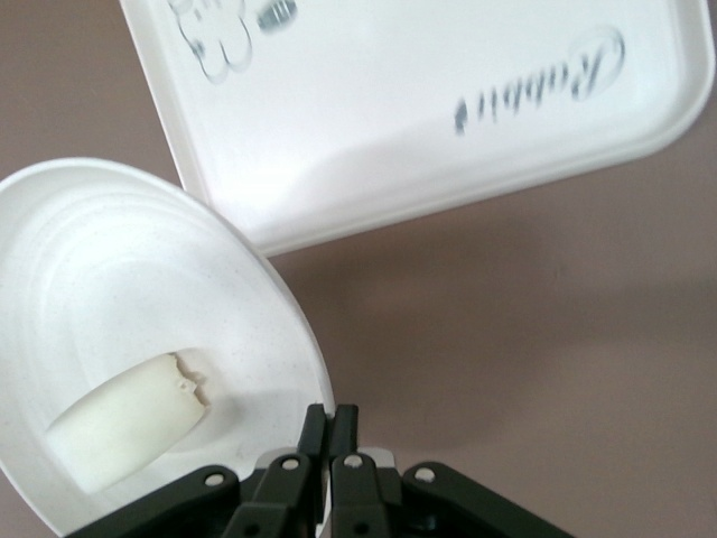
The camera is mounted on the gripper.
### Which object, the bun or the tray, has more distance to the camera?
The more distant is the tray.

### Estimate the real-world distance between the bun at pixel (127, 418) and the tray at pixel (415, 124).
~20.5 centimeters

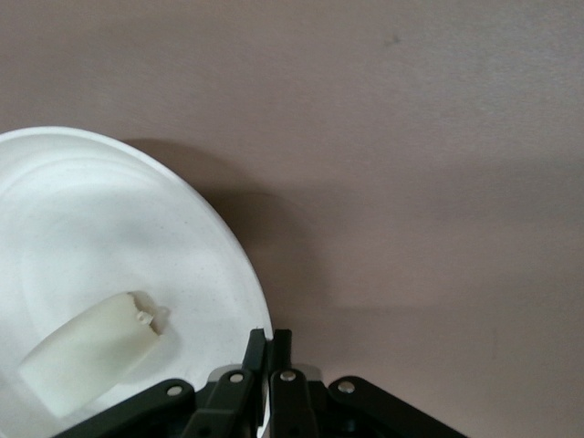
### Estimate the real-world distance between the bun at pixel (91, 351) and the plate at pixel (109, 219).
~6.2 centimeters

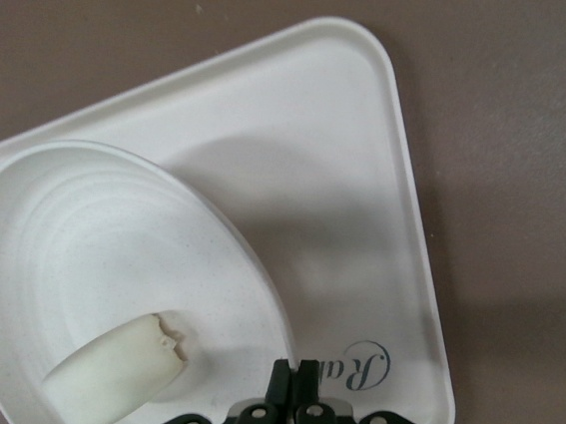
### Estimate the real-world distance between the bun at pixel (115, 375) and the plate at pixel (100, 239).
~6.3 centimeters

